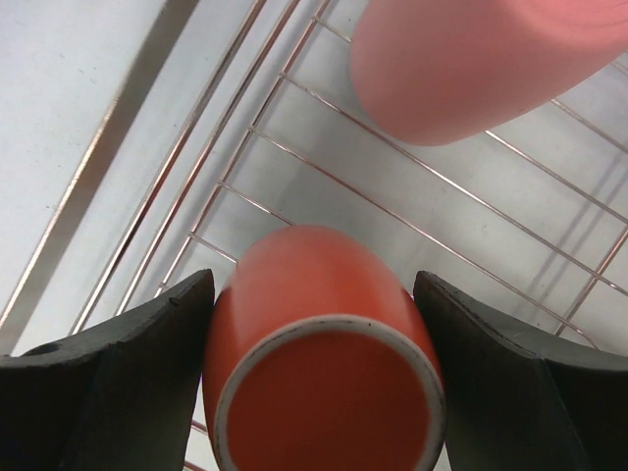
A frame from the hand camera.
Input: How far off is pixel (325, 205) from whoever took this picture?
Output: about 21.4 centimeters
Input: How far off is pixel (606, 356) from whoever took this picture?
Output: about 7.2 centimeters
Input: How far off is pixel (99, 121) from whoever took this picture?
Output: about 20.2 centimeters
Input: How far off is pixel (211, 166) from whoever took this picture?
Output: about 20.8 centimeters
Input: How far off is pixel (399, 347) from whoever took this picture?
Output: about 9.5 centimeters
